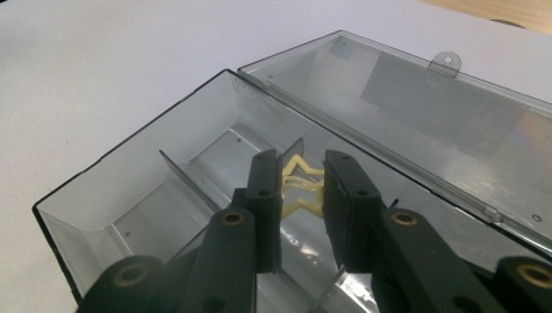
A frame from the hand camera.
Q: From the camera, how far is the hinged lid at (417, 98) in meters?
A: 0.196
Q: From the camera, how far is pixel (146, 239) in meters?
A: 0.160
Q: From the camera, how far is pixel (499, 97) in meters?
A: 0.186
